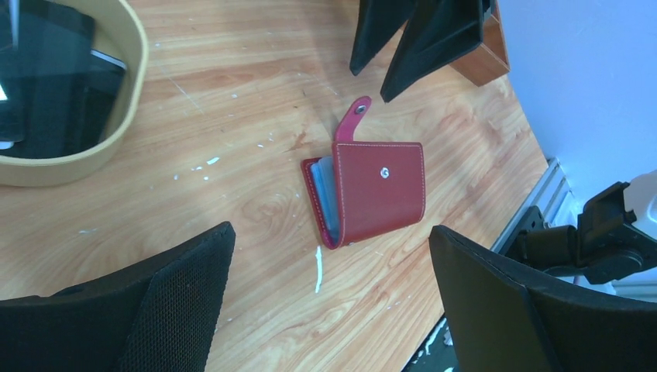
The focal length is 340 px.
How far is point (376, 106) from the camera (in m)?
0.34
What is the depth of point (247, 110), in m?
0.24
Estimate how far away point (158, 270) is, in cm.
9.0
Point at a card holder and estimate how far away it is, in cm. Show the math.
Pixel: (377, 167)
Edges: (347, 112), (383, 232)
Span in pixels = √((383 − 347)² + (232 − 112)²) = 125 px
True span ≈ 10.2 cm
Distance from the camera = focal length × true span / span in pixels = 340 × 10.2 / 125 = 27.7 cm
